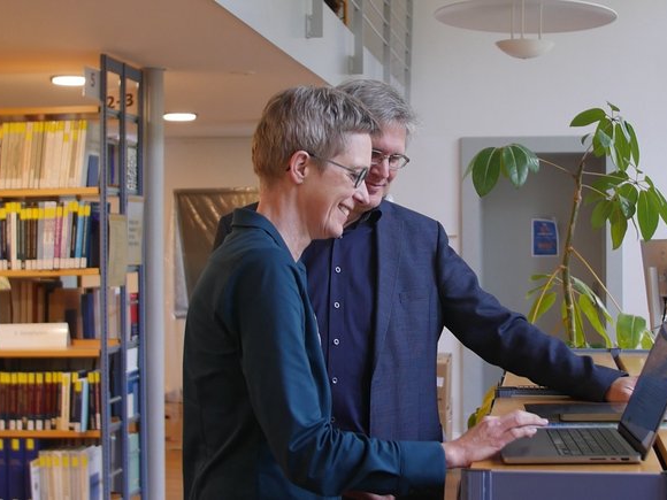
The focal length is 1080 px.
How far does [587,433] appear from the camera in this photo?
5.80ft

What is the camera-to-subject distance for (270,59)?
16.0 feet

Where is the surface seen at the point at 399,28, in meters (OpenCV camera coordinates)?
(0.46, -1.55, 7.55)

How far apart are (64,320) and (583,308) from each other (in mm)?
2249

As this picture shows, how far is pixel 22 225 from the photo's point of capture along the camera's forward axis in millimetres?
4746

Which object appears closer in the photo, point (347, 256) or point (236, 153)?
point (347, 256)

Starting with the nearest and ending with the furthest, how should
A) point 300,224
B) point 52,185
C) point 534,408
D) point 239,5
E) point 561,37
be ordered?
point 300,224 → point 534,408 → point 239,5 → point 52,185 → point 561,37

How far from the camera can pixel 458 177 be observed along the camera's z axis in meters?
7.79

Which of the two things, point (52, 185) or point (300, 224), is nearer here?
point (300, 224)

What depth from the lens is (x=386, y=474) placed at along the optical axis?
156 centimetres

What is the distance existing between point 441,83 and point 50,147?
372 centimetres

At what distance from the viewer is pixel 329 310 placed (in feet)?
7.38

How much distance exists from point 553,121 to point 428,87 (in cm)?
94

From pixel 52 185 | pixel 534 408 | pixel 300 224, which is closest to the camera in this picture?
pixel 300 224

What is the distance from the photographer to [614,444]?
167 cm

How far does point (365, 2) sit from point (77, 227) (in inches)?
107

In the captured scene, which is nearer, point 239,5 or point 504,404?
point 504,404

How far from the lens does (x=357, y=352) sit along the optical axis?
88.2 inches

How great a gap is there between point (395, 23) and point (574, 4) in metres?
2.83

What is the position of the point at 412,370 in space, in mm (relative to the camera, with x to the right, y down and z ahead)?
(165, 254, 2264)

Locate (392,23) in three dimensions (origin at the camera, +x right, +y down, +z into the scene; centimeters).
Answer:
(41, -155, 738)

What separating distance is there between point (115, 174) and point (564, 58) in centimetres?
391

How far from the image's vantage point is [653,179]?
7562mm
